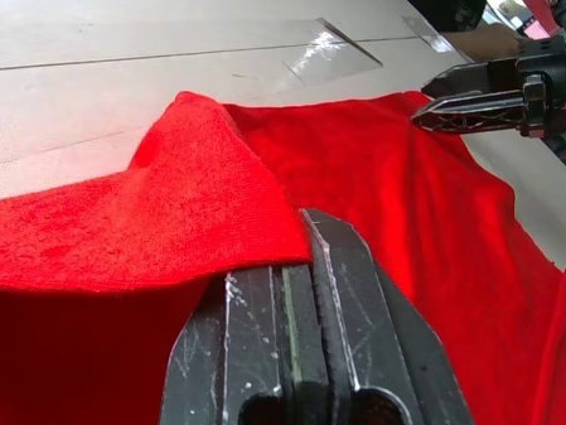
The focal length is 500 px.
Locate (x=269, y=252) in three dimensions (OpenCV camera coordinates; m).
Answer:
(-0.002, 0.006, 0.070)

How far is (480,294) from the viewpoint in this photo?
274 millimetres

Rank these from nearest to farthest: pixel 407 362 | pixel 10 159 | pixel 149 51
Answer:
pixel 407 362, pixel 10 159, pixel 149 51

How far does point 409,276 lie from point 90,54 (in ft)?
0.588

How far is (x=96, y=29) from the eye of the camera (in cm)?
23.0

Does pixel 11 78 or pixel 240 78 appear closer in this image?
pixel 11 78

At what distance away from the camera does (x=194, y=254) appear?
7.1cm

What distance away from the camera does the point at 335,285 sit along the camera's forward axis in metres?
0.068

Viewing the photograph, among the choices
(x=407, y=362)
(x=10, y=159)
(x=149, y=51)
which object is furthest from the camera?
(x=149, y=51)

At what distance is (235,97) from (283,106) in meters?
0.036

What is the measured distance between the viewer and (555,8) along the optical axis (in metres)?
0.293

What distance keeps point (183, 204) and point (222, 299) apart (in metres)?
0.032

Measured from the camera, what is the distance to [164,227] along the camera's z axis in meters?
0.081

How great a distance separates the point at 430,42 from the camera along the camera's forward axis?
56.9 centimetres

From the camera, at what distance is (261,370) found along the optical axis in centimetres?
5.8

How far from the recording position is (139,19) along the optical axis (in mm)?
256

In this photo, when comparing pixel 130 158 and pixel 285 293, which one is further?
pixel 130 158

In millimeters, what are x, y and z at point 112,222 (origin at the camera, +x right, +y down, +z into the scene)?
(-31, 2, 89)

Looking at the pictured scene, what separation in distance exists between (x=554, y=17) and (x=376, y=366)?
11.98 inches

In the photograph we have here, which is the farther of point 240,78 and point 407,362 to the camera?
point 240,78

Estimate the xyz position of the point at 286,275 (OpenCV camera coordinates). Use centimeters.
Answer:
(0.0, 0.9, 6.9)

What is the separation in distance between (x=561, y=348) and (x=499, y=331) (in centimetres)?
5.5

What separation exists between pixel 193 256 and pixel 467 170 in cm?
31.7
